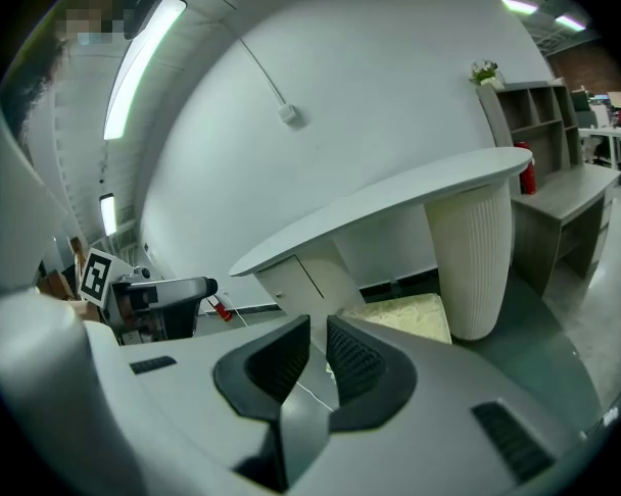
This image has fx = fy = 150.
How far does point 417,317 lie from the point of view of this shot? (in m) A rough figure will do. 0.36 metres or so.
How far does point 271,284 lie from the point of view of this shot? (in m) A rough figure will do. 0.58 metres or so.
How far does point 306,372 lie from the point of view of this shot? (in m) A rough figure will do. 0.83 metres or so.
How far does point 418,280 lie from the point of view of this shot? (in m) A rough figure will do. 0.98 metres or so.
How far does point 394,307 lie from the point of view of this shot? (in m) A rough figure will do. 0.43 metres or so.
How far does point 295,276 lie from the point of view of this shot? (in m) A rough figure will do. 0.58 metres or so.
